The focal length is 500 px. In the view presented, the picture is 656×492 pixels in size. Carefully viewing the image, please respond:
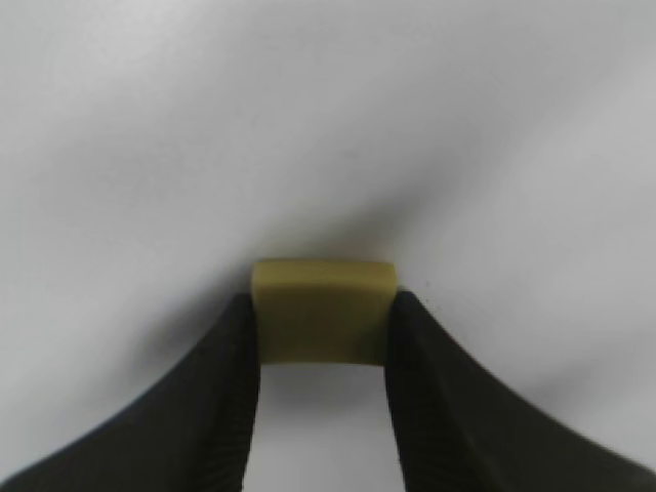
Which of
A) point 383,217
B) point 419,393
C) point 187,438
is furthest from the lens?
point 383,217

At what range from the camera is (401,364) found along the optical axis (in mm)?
102

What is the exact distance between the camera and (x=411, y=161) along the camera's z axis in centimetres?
10.7

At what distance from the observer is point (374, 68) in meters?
0.099

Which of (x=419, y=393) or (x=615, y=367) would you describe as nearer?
(x=419, y=393)

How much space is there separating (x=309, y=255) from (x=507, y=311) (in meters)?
0.050

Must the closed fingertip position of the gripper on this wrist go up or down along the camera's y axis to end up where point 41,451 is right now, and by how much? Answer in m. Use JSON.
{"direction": "down", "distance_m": 0.035}

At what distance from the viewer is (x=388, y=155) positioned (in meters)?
0.106

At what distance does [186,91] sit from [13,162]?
3.9 centimetres

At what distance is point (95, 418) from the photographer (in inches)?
5.22

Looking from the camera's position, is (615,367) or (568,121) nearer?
(568,121)

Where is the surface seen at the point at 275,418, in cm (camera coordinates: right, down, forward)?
(-1.4, 5.1, 13.3)

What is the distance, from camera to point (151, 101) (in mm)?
101

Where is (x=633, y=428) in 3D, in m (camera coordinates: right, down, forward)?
(0.082, 0.055, 0.137)

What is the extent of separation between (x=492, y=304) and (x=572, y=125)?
44 millimetres

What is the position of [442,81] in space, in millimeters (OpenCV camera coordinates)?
(22, -29, 101)

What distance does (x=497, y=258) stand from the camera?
0.382 ft

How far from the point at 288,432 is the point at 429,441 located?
64mm

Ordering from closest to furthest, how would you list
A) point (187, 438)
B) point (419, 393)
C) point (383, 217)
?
point (187, 438) → point (419, 393) → point (383, 217)

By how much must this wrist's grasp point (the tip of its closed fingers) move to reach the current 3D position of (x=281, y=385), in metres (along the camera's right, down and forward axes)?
(-0.011, 0.015, 0.008)

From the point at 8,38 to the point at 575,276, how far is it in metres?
0.129

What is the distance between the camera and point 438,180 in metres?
0.109

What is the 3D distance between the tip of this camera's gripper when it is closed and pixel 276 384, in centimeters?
2.1

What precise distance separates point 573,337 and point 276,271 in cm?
7.6

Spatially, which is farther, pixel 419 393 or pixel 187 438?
pixel 419 393

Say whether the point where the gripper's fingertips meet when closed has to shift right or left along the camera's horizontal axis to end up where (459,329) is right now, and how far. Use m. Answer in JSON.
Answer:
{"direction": "right", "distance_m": 0.033}

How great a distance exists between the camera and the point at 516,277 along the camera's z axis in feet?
0.388
